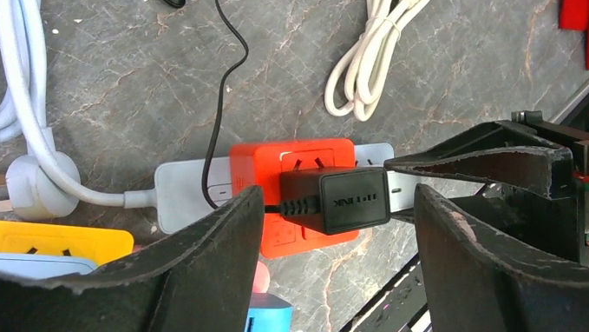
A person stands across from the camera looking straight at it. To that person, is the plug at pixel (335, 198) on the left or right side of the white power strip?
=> Left
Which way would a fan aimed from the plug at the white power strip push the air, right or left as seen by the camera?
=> Left
